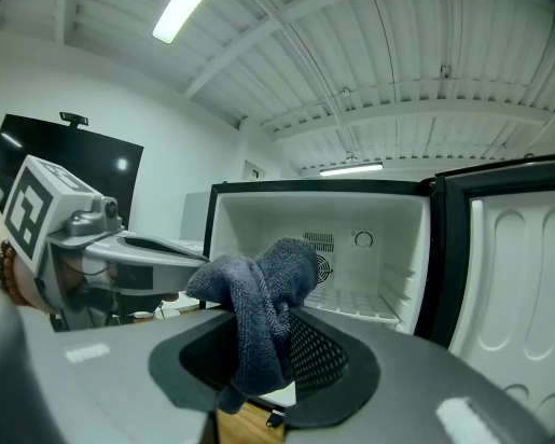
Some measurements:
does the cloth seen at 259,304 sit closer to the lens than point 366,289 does yes
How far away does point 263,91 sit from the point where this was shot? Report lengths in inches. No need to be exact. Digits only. 70
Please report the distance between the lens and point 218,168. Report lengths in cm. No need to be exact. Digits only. 206
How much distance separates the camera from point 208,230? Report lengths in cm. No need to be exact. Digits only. 33
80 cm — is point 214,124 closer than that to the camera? no
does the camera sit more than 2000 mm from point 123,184 no
